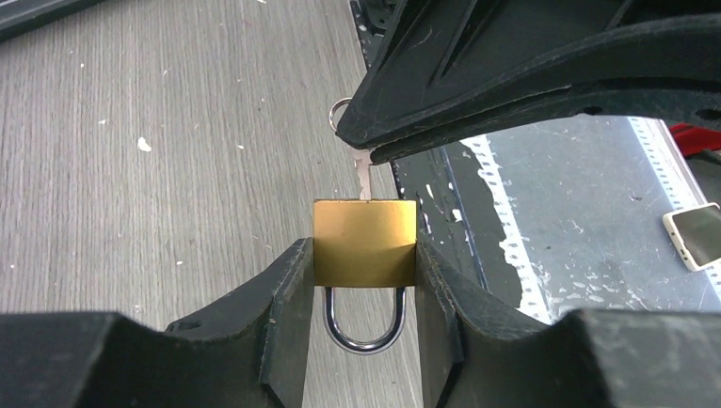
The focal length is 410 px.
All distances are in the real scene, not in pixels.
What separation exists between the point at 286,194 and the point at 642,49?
0.240 metres

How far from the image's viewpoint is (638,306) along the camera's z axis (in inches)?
16.96

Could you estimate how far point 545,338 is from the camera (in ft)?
0.136

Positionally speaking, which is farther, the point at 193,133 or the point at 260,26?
the point at 260,26

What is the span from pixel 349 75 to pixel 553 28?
28.6 centimetres

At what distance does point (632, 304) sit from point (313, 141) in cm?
37.9

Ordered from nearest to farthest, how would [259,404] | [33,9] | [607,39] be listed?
1. [259,404]
2. [607,39]
3. [33,9]

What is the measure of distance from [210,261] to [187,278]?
0.054 feet

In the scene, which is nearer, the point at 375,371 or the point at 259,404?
the point at 259,404

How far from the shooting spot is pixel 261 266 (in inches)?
10.65

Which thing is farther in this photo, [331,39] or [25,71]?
[331,39]

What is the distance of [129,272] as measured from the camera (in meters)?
0.235

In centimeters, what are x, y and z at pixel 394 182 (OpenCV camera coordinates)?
(3.0, -1.8, 35.3)

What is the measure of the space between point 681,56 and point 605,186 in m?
0.470

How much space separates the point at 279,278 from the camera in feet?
0.345

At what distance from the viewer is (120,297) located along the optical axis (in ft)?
0.747

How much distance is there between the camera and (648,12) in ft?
0.324

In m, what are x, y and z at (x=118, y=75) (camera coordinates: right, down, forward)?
(-0.166, -0.088, 0.279)

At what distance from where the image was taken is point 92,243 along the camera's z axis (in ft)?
0.761

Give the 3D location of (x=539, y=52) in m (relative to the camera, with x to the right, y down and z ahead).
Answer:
(0.050, -0.043, 0.112)

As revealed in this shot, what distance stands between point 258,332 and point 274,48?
1.067 feet

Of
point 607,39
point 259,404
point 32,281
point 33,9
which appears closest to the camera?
point 259,404

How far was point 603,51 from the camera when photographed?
99 mm
